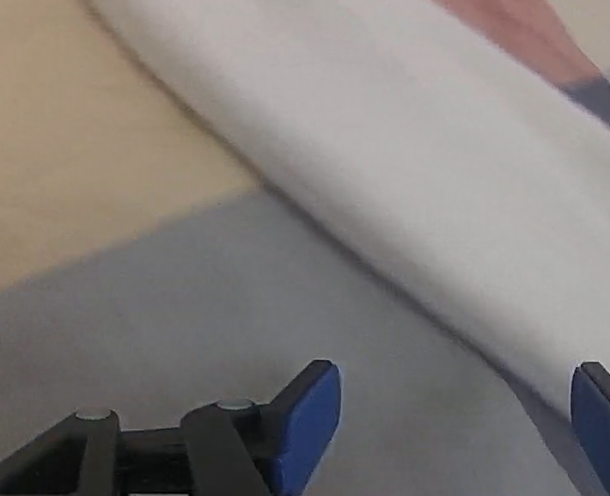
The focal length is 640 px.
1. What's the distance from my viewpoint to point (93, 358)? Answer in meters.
about 0.168 meters
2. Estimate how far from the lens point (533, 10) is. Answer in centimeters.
about 34.1 centimeters
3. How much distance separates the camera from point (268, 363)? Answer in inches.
about 7.4 inches
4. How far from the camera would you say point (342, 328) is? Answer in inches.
about 8.0 inches
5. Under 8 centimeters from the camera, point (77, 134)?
no
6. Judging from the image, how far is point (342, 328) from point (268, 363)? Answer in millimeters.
about 28 millimeters
